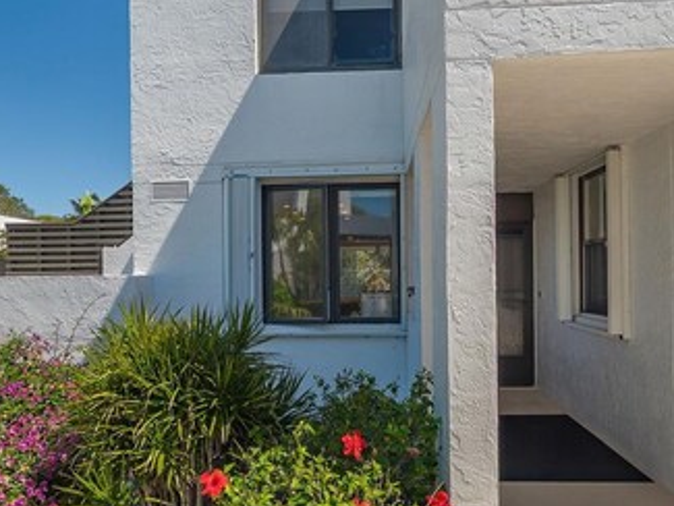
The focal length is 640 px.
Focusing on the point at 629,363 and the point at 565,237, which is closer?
the point at 629,363

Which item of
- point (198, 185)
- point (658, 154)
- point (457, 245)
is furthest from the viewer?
point (198, 185)

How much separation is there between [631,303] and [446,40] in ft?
11.6

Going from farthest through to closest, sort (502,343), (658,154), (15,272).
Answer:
(502,343)
(15,272)
(658,154)

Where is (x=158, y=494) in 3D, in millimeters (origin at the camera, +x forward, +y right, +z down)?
(3760, -1078, 1457)

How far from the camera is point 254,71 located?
6728 millimetres

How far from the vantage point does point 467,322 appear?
3415 millimetres

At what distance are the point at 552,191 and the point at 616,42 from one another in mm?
4969

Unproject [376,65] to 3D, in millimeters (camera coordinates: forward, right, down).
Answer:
(6813, 396, -1955)

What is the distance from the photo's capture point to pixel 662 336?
537cm

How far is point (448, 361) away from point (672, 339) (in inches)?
105

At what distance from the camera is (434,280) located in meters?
4.23

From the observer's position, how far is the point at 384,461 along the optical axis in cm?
341

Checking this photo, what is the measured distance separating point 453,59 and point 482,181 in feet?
2.24

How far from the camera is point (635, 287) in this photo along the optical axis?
586cm

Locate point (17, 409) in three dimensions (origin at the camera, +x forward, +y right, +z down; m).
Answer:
(4.15, -2.15, 1.05)

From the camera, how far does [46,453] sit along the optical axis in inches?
149

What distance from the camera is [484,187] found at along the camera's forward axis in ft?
11.3

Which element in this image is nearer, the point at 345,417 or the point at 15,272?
the point at 345,417

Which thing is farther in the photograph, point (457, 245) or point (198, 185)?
point (198, 185)

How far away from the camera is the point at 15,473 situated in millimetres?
3641

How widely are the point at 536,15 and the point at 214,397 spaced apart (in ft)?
9.16

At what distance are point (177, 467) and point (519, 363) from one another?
728cm
